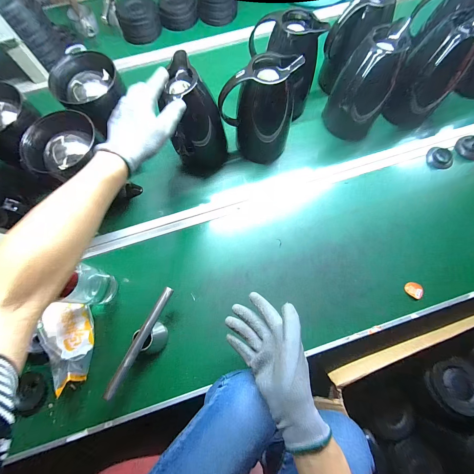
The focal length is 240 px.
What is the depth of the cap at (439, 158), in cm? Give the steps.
Endpoints: (425, 158), (453, 158)
Actual size ≈ 6.7 cm
Apparent size = 453 − 425 = 28 px
Depth = focal length × actual size / apparent size = 240 × 6.7 / 28 = 57.4 cm
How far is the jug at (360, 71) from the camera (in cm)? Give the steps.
Endpoints: (403, 18), (342, 139)
Actual size ≈ 30.6 cm
Apparent size = √((403 − 342)² + (139 − 18)²) = 136 px
Depth = focal length × actual size / apparent size = 240 × 30.6 / 136 = 54.0 cm
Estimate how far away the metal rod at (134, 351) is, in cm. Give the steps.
Endpoints: (169, 287), (105, 400)
Actual size ≈ 23.0 cm
Apparent size = √((169 − 105)² + (400 − 287)²) = 130 px
Depth = focal length × actual size / apparent size = 240 × 23.0 / 130 = 42.5 cm
